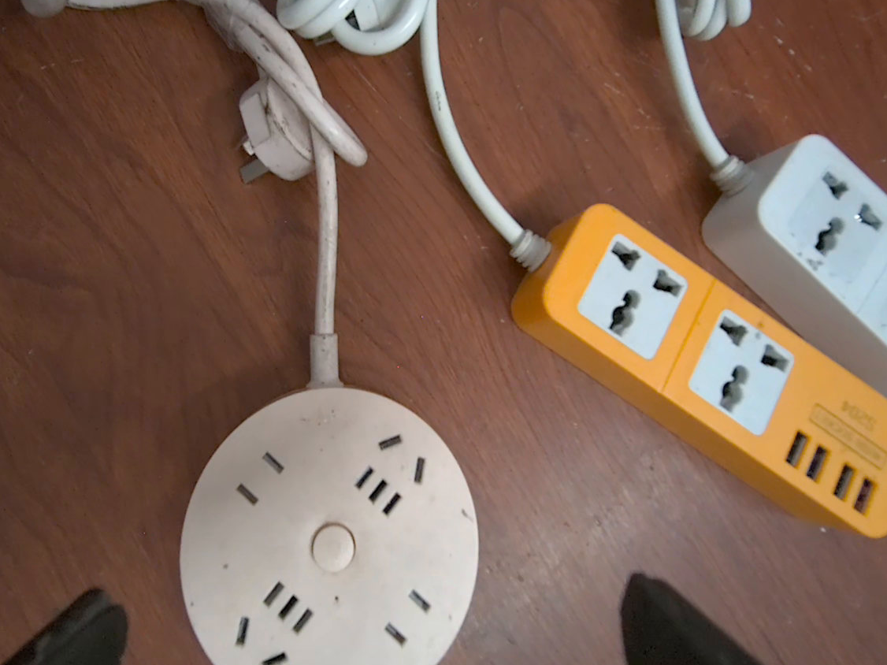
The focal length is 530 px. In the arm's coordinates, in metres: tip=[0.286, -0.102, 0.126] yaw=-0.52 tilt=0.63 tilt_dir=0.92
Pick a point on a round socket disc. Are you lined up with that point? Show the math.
Round socket disc: pixel (330, 551)
Going straight down, the gripper lands at: (356, 495)
Error right in the image ~ -0.009 m
Error up in the image ~ -0.017 m
Image right, in the arm's axes = (cos(yaw), sin(yaw)) = (cos(-0.52), sin(-0.52)) = (0.868, -0.497)
Image up, in the arm's axes = (-sin(yaw), cos(yaw)) = (0.497, 0.868)
Move = error right * image right + error up * image up = -0.009 * (0.868, -0.497) + (-0.017) * (0.497, 0.868) = (-0.016, -0.010) m
Goal = tip + move = (0.286, -0.102) + (-0.016, -0.010) = (0.270, -0.112) m
Length of the move = sqrt((-0.016)**2 + (-0.010)**2) = 0.019 m
Lined up (within 0.02 m)? 0.019 < 0.02, so yes
